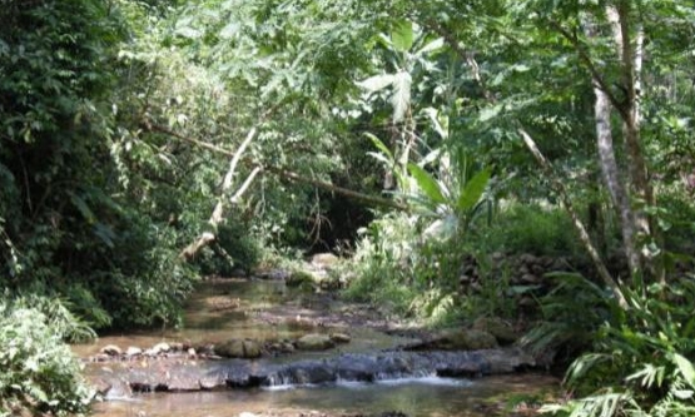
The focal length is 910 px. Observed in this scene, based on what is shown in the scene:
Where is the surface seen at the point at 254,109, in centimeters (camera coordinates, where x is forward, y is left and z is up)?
(1318, 134, 143)

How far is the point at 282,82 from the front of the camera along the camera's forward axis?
7.05 meters

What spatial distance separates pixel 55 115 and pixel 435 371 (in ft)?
16.2

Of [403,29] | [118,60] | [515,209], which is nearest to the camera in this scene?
[403,29]

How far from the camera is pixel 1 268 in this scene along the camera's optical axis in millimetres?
9420

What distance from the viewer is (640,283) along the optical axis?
21.7 ft

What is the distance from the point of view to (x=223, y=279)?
59.0ft

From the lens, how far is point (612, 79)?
22.1 feet

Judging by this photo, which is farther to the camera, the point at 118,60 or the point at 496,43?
the point at 118,60

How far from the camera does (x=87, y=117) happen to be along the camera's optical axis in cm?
996

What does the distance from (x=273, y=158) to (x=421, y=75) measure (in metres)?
4.76

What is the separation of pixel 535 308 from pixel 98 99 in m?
6.10

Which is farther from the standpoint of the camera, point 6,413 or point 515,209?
point 515,209

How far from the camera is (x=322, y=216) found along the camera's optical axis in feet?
66.4

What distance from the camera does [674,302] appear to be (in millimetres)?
8029

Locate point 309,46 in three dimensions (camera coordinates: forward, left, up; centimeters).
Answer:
(630, 26, 111)

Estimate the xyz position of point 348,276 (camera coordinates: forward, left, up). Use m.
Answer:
(16.37, -0.02, -1.21)

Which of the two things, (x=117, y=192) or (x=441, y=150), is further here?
(x=117, y=192)

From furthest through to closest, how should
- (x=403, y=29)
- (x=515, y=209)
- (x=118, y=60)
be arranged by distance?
(x=515, y=209) > (x=118, y=60) > (x=403, y=29)

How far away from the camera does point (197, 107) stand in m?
12.1

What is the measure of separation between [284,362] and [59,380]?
9.38 feet

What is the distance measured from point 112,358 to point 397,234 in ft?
22.2

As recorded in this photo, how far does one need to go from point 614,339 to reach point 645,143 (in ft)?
5.71
